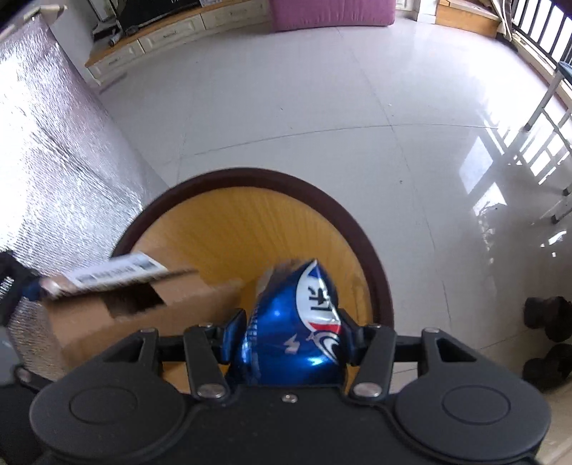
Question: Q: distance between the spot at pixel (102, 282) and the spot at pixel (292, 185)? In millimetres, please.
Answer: 163 mm

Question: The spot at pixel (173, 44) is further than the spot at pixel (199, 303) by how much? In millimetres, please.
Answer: 1110 mm

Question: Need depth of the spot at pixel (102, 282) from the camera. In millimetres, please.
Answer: 145 mm

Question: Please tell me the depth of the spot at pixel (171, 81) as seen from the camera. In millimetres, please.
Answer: 1142 mm

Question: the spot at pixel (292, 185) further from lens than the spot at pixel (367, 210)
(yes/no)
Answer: No

